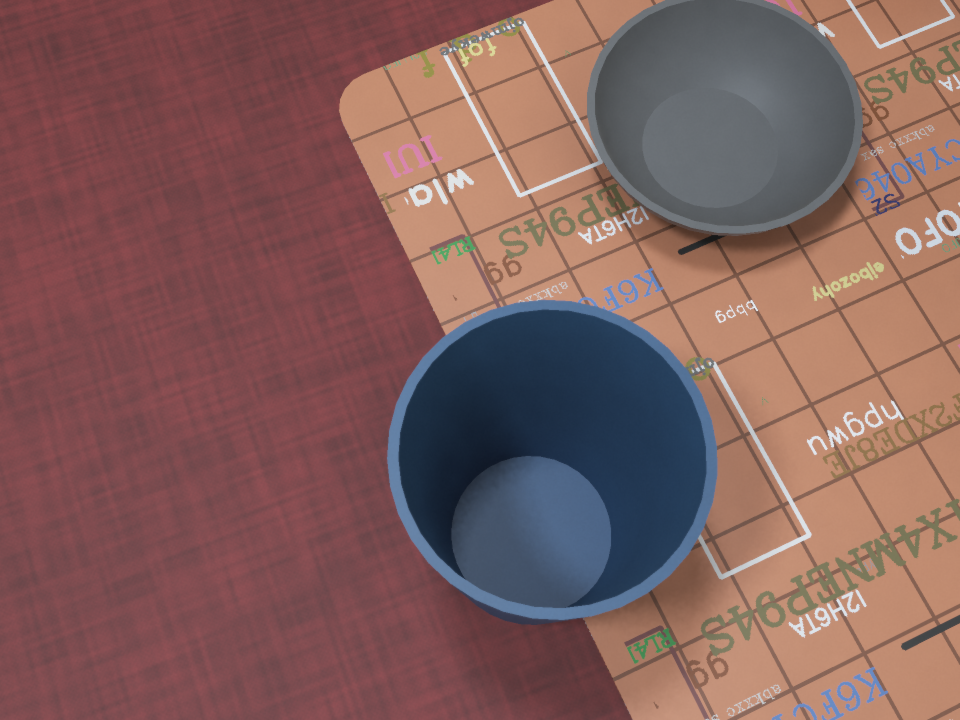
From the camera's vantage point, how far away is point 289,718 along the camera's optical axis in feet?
1.367

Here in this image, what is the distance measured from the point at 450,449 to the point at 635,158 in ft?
0.504

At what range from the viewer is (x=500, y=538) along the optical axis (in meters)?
0.433

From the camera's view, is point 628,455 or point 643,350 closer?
point 643,350

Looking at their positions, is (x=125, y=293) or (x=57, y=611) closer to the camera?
(x=57, y=611)

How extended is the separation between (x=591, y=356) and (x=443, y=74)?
0.183m

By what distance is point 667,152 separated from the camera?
1.594ft

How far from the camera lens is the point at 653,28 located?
1.572 ft

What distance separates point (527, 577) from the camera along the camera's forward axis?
429 millimetres

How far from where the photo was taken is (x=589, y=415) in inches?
15.77

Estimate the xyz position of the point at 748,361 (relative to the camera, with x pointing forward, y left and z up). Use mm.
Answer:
(461, -101, -1)

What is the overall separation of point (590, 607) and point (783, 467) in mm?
155

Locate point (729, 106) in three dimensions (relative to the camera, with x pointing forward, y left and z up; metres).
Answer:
(0.493, -0.100, 0.102)

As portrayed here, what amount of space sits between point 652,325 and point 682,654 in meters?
0.122

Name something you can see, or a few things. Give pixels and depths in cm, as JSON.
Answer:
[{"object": "cup", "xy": [552, 461], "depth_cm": 44.3}]

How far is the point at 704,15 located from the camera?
482 mm

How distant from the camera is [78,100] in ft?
1.626

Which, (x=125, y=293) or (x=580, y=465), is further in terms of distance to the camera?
(x=125, y=293)
